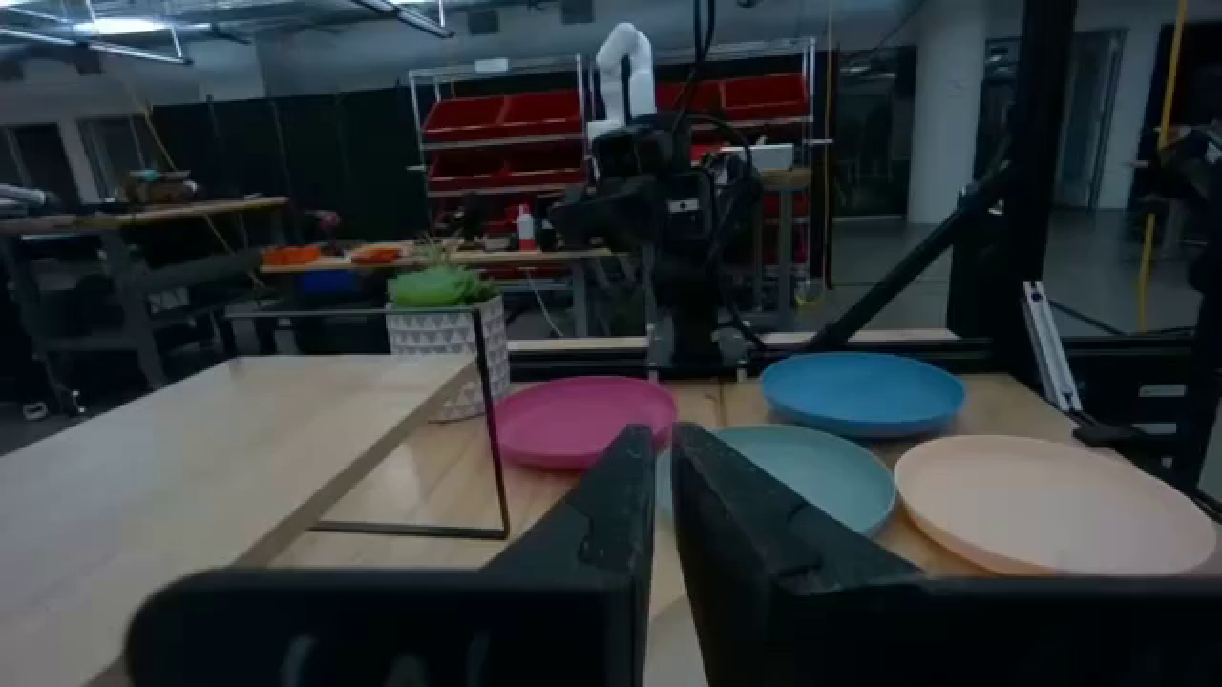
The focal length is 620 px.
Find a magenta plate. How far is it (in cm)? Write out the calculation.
Location: (562, 418)
Opposite edges: (499, 431), (676, 413)
Size in the image = √((676 - 499)² + (431 - 413)²) = 178 px
Real size ≈ 17.8 cm
Depth = focal length · real size / size in the image = 620 · 17.8 / 178 = 62.0 cm
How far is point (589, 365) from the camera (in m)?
0.80
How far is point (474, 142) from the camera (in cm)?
386.4
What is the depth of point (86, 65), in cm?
434.3
